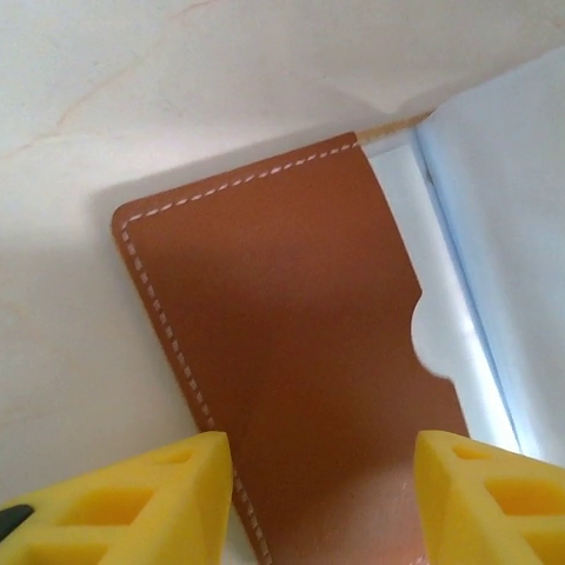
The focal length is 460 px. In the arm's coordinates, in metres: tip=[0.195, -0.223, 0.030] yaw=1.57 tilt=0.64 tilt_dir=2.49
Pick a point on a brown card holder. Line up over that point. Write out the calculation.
Brown card holder: pixel (273, 277)
Spot straight below the gripper: (295, 434)
Error right in the picture ≈ -0.005 m
Error up in the picture ≈ 0.036 m
Picture right, in the arm's axes = (cos(yaw), sin(yaw)) = (cos(1.57), sin(1.57)) = (0.001, 1.000)
Picture up, in the arm's axes = (-sin(yaw), cos(yaw)) = (-1.000, 0.001)
Move = error right × picture right + error up × picture up = -0.005 × (0.001, 1.000) + 0.036 × (-1.000, 0.001) = (-0.036, -0.005) m
Target = tip + move = (0.195, -0.223) + (-0.036, -0.005) = (0.159, -0.228) m
Distance to move = √((-0.036)² + (-0.005)²) = 0.036 m
Lined up already (within 0.02 m)? 0.036 ≥ 0.02, so no
